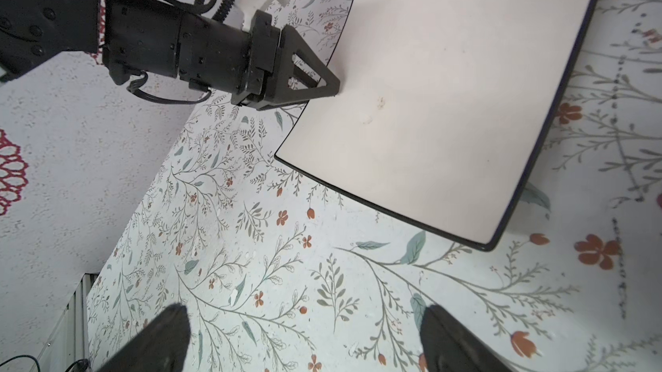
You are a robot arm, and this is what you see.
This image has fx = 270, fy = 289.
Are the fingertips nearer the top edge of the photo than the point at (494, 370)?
Yes.

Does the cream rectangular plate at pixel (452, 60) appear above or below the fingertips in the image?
Above.

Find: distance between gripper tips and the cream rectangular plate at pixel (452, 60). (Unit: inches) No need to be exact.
About 9 inches.

